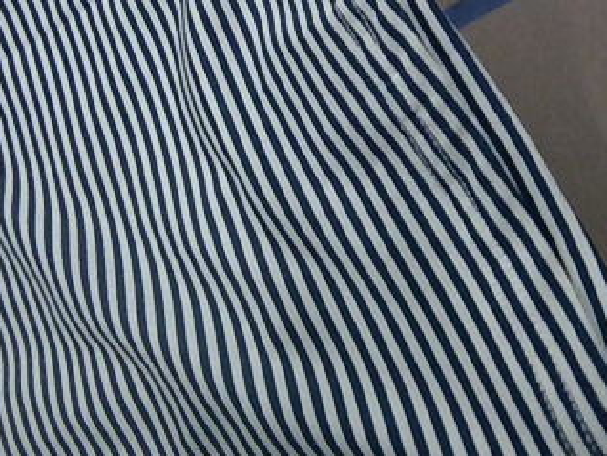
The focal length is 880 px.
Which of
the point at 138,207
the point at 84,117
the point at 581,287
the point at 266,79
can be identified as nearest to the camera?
the point at 581,287

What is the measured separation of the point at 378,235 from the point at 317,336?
0.125ft

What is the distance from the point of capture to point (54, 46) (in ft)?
1.250

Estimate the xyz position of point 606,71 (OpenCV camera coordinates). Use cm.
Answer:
(9.3, -4.8, 26.3)

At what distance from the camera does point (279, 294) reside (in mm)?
294

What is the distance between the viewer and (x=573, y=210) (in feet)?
0.853

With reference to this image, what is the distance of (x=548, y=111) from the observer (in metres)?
0.269

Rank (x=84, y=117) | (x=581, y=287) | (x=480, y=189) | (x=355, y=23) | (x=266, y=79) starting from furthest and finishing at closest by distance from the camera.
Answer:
(x=84, y=117) → (x=266, y=79) → (x=355, y=23) → (x=480, y=189) → (x=581, y=287)

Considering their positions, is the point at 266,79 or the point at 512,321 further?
the point at 266,79

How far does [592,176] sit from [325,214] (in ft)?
0.281

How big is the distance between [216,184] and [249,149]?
0.020 meters

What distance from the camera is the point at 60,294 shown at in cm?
34.0

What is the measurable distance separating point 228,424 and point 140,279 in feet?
0.223

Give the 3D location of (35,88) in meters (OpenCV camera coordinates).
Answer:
(-0.113, -0.059, 0.378)

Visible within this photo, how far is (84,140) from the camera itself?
359mm

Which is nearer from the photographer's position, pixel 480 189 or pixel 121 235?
pixel 480 189

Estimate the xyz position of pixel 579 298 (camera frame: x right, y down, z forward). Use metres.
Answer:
(0.077, 0.020, 0.244)

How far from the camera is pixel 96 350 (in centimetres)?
33.1

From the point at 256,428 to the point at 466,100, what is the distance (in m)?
0.121

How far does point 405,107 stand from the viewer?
279 millimetres

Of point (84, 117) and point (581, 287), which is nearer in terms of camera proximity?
point (581, 287)

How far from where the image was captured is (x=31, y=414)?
340 mm

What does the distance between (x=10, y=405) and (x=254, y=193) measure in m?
0.129
